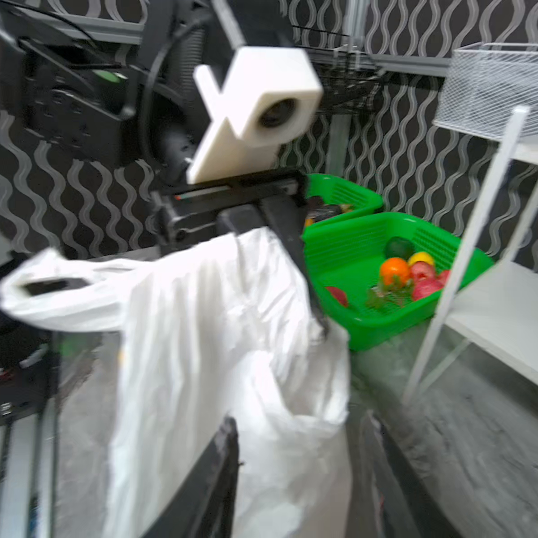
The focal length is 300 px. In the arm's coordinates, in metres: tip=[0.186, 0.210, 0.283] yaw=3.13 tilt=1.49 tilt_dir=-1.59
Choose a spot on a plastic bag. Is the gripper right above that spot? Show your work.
Plastic bag: at (224, 346)
Where the gripper would land: (280, 526)
Offset right in the image: about -0.030 m
Offset up in the image: about 0.041 m
Image right, in the arm's axes = (cos(yaw), sin(yaw)) = (cos(3.13), sin(3.13)) = (-1.000, 0.012)
Image up, in the arm's axes = (-sin(yaw), cos(yaw)) = (-0.012, -1.000)
Move = offset right * image right + offset up * image up = -0.030 * (-1.000, 0.012) + 0.041 * (-0.012, -1.000) = (0.030, -0.041) m
New position = tip + move = (0.186, 0.210) + (0.030, -0.041) = (0.216, 0.169) m
Distance to move = sqrt(0.030^2 + (-0.041)^2) = 0.051 m
Lined up (within 0.02 m)? 0.051 >= 0.02, so no
